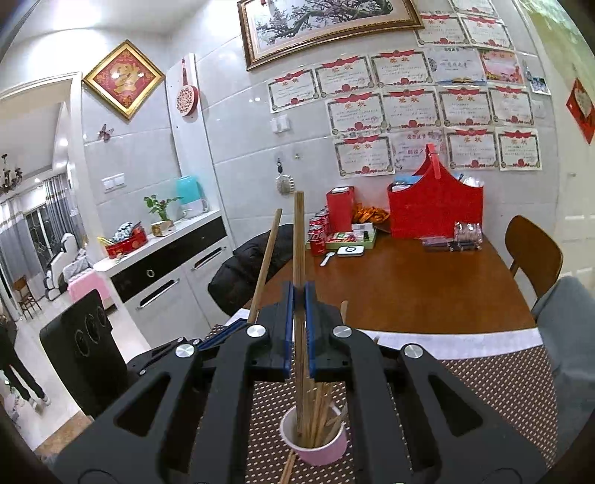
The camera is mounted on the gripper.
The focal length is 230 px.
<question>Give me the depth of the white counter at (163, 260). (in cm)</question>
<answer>105.8 centimeters</answer>
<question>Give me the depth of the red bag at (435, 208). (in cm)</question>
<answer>77.1 centimeters</answer>
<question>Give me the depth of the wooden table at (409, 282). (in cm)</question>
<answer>60.2 centimeters</answer>
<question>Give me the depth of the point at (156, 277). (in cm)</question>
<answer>101.1 centimeters</answer>
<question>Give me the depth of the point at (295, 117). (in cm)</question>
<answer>106.1 centimeters</answer>
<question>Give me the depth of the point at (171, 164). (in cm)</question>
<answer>140.9 centimeters</answer>
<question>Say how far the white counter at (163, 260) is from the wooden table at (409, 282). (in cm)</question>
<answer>113.3 centimeters</answer>
